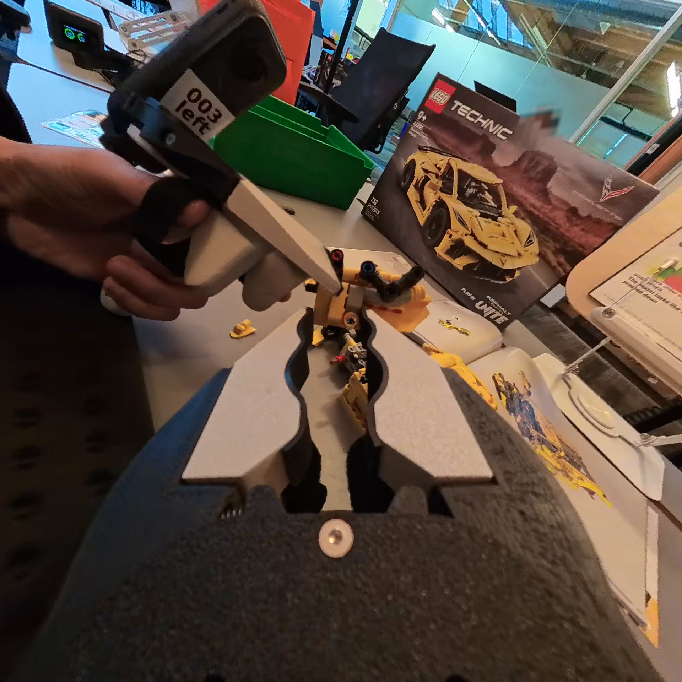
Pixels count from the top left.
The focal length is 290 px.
Now determine: the green bin at <287, 158> or the spot at pixel <678, 140>, which is farther from the camera?
spot at pixel <678, 140>
Does the camera see the spot at pixel <30, 255> from a shorter distance than the spot at pixel <375, 10>?
Yes.
I'm wondering how far the spot at pixel <30, 255> is from the green bin at <287, 158>. Report lengths in cm. Just the number.
41.0
